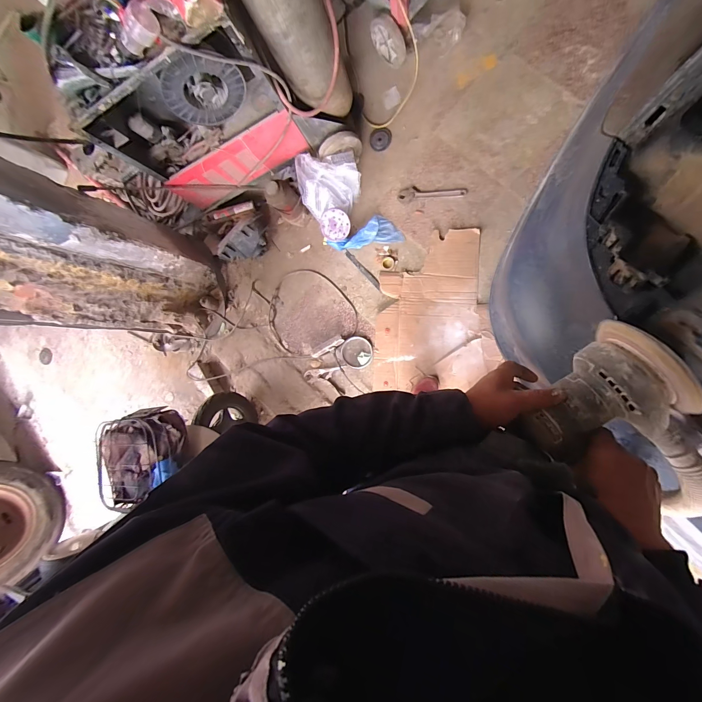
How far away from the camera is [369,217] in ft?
4.830

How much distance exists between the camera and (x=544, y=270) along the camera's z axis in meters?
0.533

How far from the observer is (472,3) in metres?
1.303

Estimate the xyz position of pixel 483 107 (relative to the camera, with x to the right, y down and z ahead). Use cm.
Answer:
(53.8, -98.6, 126.9)

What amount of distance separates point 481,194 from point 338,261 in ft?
2.197

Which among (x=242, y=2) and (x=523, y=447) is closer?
(x=523, y=447)

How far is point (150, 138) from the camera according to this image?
3.784ft

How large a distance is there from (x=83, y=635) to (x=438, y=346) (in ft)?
4.428

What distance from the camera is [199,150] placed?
4.102 ft

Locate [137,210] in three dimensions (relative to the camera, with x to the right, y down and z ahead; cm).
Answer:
(-109.6, -72.1, 160.8)

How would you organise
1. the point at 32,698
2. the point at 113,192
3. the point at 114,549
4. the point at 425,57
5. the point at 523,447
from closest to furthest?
the point at 32,698, the point at 114,549, the point at 523,447, the point at 425,57, the point at 113,192

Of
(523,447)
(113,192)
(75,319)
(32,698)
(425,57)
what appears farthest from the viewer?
(113,192)

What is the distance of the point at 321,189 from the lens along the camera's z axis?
1.370 metres

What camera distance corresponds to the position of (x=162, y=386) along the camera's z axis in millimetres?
1782

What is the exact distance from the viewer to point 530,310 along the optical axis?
590 mm

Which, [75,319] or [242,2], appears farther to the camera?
[75,319]

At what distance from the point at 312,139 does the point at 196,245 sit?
0.745 metres

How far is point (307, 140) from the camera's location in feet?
4.270

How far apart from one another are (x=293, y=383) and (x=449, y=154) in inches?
49.52

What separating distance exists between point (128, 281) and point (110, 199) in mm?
786

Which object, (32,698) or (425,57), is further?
(425,57)

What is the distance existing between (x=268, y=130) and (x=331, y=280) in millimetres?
630

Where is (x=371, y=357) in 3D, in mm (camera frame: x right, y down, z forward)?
(97, 29, 1473)
